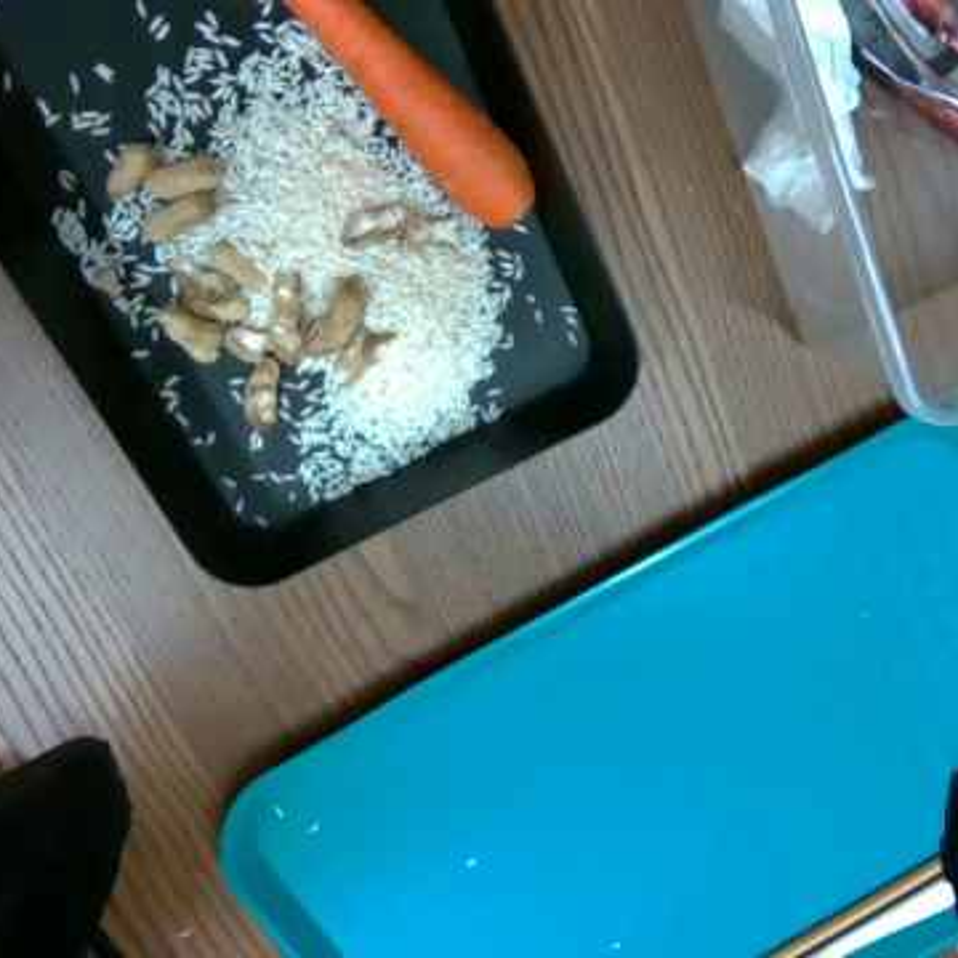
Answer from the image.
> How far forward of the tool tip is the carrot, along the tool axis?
26.0 cm
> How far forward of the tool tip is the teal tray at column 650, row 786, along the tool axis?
25.0 cm
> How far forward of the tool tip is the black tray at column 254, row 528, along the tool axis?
24.3 cm
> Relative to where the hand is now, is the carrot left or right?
left
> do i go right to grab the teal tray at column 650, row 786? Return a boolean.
true
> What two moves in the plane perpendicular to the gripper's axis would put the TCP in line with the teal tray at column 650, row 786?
5.6 cm right / 25.5 cm down
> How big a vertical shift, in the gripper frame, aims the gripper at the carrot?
4.4 cm up
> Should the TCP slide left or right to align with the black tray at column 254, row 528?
left
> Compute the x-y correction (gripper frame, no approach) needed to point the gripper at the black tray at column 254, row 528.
11.8 cm left / 10.3 cm down
